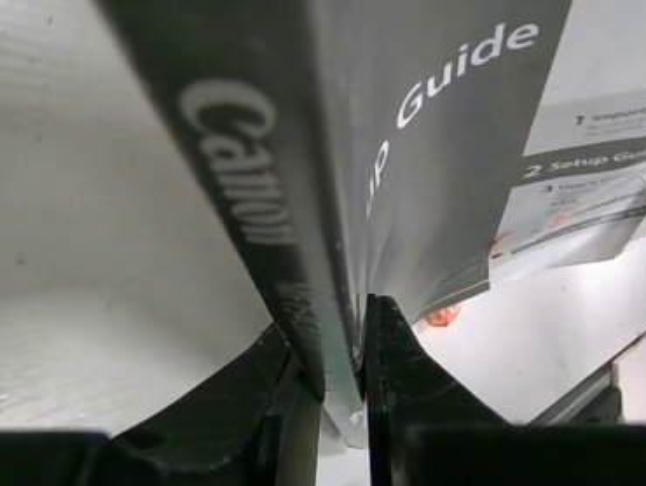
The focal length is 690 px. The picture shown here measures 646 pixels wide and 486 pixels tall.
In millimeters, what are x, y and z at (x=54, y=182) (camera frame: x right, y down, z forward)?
(-63, -14, 166)

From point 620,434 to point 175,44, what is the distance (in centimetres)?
3.3

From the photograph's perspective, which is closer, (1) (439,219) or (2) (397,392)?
(2) (397,392)

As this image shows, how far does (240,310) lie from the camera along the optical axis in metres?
0.215

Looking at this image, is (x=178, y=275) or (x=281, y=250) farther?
(x=178, y=275)

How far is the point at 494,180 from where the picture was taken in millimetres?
180

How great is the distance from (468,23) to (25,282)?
112 mm

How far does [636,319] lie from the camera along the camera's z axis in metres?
0.643

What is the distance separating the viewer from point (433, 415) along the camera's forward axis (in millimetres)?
80

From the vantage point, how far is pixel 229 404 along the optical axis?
0.086m

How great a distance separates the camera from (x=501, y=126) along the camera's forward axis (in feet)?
0.511

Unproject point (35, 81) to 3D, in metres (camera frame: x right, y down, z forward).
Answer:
(-0.067, -0.038, 0.162)

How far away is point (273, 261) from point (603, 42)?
0.335ft

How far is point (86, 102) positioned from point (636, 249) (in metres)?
0.604

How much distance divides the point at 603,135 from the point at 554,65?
40 mm

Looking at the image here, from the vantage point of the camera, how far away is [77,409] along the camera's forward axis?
17.0 centimetres

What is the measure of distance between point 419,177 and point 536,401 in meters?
0.311

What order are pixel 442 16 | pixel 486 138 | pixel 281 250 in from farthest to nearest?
pixel 486 138 > pixel 442 16 > pixel 281 250

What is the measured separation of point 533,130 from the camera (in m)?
0.162

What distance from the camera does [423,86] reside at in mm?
127

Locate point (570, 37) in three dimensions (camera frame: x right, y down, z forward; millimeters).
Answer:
(50, -42, 135)

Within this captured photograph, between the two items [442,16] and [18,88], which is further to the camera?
[18,88]

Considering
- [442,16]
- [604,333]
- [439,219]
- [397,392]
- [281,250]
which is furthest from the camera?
[604,333]
